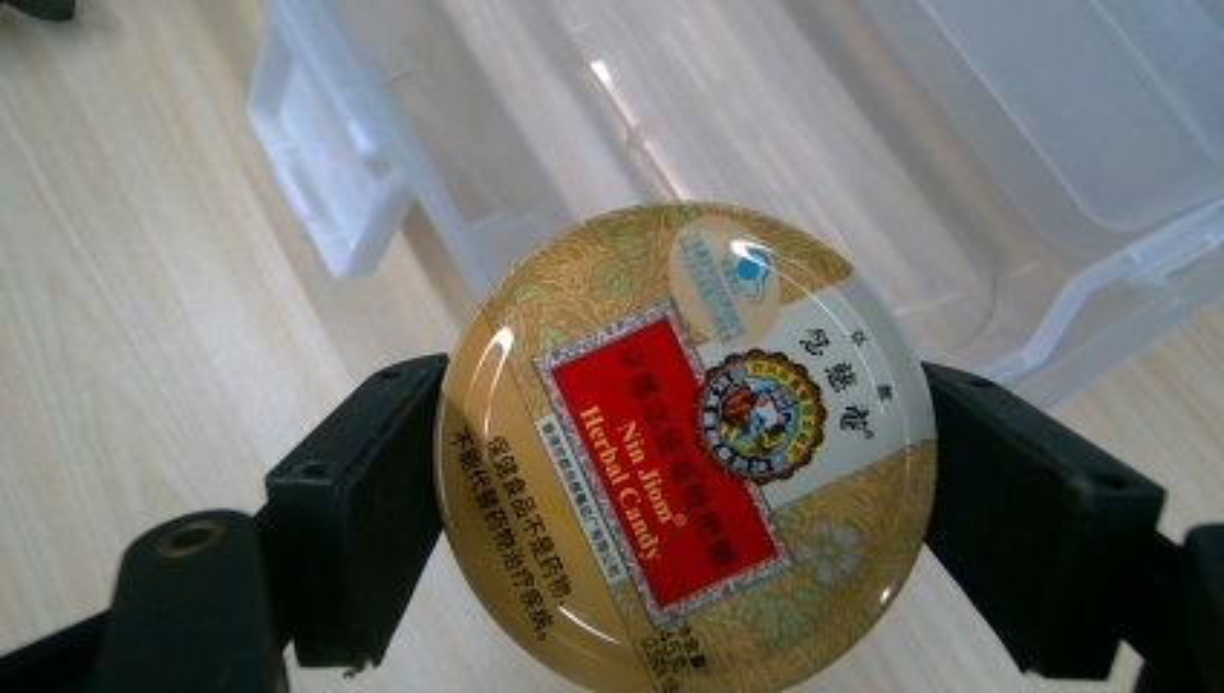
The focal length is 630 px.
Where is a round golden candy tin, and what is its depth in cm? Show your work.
Position in the image: (685, 423)
Opposite edges: (437, 447), (933, 447)
Span in the image = 933 − 437 = 496 px
Real span ≈ 5.9 cm
Distance = focal length × real span / span in the image = 630 × 5.9 / 496 = 7.5 cm
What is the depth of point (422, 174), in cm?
14.7
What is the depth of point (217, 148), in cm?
25.1
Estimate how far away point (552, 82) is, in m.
0.263
